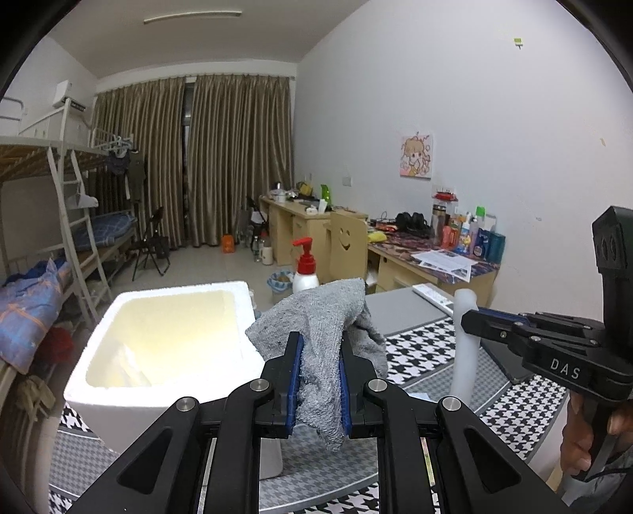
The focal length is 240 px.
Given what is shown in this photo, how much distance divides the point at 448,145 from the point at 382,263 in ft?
2.761

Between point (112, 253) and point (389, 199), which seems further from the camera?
point (112, 253)

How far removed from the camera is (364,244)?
3.549ft

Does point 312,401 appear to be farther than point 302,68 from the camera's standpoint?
No

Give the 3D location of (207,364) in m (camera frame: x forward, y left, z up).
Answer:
(0.273, 0.142, -0.114)

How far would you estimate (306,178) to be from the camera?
3025mm

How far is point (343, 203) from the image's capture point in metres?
2.279

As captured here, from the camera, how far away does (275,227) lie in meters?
2.598

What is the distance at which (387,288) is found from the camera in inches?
40.66

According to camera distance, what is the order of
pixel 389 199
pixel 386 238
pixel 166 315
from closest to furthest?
pixel 166 315
pixel 386 238
pixel 389 199

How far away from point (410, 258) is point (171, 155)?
3.374 metres

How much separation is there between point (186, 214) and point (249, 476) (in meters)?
3.803

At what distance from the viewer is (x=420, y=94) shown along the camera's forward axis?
3.830 feet

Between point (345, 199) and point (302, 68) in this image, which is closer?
point (345, 199)

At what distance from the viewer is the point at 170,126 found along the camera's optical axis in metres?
2.451

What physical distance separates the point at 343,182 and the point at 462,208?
132.4 centimetres

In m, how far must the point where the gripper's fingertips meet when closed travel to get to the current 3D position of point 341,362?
0.039

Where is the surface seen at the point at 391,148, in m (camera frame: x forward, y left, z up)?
(1.546, -0.531, 0.918)

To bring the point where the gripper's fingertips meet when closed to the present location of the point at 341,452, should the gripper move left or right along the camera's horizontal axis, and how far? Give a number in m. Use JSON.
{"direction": "right", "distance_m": 0.026}

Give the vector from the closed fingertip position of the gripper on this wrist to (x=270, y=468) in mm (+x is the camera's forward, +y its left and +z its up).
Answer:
(43, 45, -148)

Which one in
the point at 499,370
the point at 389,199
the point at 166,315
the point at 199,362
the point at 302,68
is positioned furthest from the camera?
the point at 302,68

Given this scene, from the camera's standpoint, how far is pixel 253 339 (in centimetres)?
12.1

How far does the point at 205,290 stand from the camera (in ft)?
0.820

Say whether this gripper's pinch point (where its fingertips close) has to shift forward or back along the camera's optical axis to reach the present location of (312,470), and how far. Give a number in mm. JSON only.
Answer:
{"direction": "forward", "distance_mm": 70}

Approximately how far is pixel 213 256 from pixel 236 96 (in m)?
2.339

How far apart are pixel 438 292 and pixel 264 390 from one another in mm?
661

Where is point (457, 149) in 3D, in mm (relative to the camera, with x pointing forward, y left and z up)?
(1060, -772, 697)
